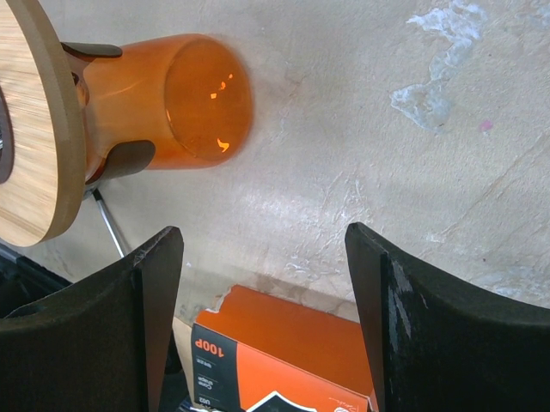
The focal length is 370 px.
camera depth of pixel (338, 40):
207 millimetres
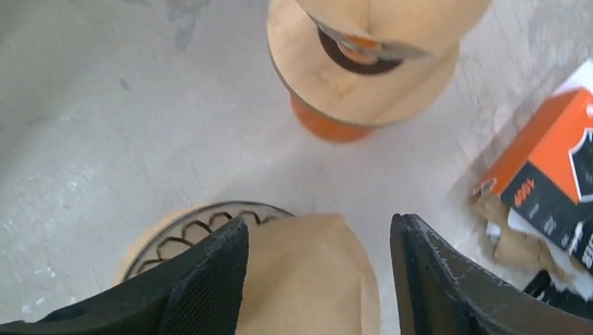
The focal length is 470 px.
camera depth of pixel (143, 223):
394 millimetres
